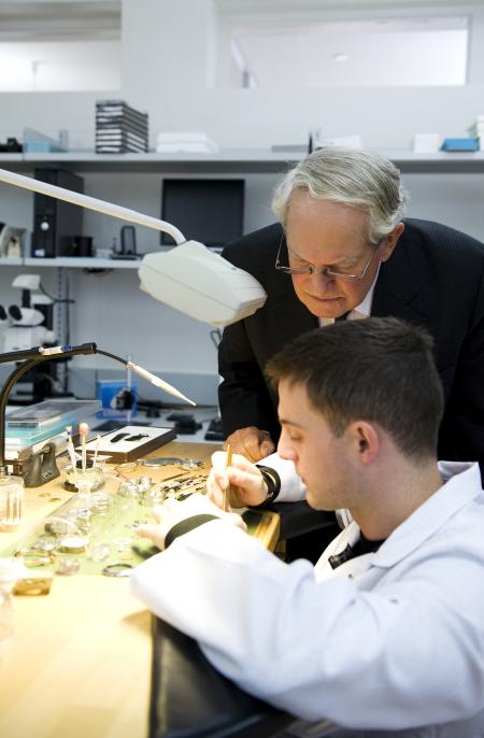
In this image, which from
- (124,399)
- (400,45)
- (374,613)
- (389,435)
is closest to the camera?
(374,613)

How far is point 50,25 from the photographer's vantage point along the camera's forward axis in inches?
146

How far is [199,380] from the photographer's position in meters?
3.48

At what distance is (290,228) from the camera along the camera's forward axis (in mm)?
1303

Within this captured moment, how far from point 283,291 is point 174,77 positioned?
212 cm

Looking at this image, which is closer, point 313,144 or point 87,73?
point 313,144

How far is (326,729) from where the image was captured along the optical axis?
2.84 feet

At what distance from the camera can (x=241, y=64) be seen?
4484mm

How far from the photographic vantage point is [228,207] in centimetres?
331

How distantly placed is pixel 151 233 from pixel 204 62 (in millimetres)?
844

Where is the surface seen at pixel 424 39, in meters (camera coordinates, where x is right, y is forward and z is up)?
(1.19, 4.64, 2.16)

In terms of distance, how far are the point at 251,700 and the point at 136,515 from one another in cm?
61

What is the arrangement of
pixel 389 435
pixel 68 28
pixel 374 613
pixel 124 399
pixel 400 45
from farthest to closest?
pixel 400 45 > pixel 68 28 > pixel 124 399 > pixel 389 435 > pixel 374 613

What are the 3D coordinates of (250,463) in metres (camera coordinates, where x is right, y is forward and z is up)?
(0.02, 1.47, -0.20)

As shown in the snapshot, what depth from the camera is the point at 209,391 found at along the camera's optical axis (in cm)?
348

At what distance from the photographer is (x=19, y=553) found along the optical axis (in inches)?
44.3

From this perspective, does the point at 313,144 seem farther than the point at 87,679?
Yes

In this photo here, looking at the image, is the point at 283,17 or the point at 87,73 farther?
the point at 87,73

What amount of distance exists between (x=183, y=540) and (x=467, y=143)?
247 centimetres

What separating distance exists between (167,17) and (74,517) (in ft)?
9.43

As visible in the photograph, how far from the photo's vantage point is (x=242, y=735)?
0.70 meters

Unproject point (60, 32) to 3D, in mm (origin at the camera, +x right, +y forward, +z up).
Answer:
(-957, 3746, 1775)

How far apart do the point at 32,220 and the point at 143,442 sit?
6.94 feet
